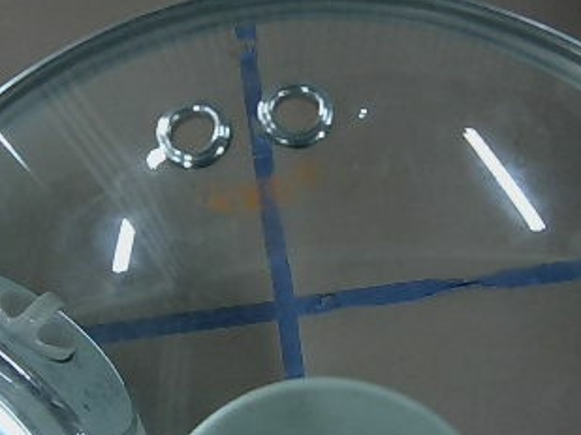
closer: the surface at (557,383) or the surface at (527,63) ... the surface at (527,63)
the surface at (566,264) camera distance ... 42.7 centimetres
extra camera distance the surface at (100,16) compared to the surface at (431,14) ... 23.1 centimetres
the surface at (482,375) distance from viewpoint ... 43.3 centimetres
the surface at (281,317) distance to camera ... 43.1 centimetres
